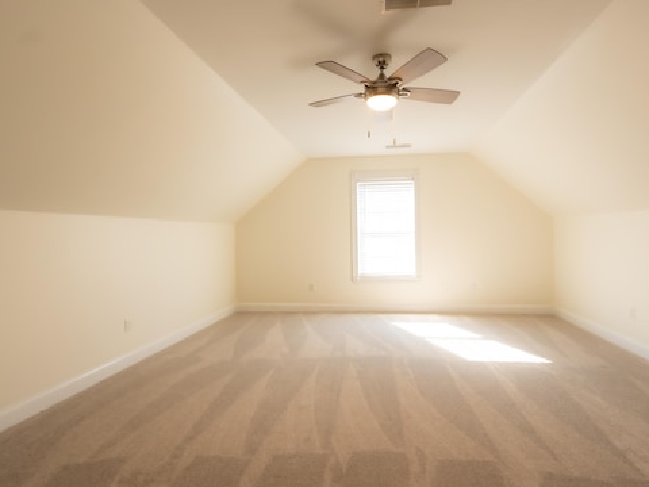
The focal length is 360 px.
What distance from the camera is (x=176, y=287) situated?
14.7 ft

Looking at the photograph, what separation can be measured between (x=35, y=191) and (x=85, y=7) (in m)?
1.32

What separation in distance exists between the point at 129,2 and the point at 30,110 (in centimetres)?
77

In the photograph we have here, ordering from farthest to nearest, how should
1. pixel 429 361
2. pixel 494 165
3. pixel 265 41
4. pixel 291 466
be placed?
pixel 494 165
pixel 429 361
pixel 265 41
pixel 291 466

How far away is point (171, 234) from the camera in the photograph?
442 centimetres

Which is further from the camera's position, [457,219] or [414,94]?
[457,219]

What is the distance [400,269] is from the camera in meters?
5.63

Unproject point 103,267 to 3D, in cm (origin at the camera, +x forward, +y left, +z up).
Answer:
(342, 199, -21)

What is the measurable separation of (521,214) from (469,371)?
10.3 feet

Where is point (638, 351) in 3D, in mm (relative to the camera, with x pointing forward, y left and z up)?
(3330, -3140, -1072)

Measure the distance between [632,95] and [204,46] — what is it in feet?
9.38

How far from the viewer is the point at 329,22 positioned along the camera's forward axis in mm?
2182

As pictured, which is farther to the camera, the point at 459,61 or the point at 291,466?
the point at 459,61

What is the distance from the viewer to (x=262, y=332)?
4.72 m

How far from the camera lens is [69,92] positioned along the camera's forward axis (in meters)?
2.09

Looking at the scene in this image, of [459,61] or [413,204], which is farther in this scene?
[413,204]

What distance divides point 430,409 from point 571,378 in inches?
55.4

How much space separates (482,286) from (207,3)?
4.93 m

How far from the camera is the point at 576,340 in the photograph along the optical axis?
3892mm

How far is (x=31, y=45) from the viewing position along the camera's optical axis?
5.81ft

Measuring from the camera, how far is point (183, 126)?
3.06m

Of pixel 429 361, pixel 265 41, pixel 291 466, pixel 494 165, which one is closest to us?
pixel 291 466

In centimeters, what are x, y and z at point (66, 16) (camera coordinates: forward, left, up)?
(180, 121, 108)
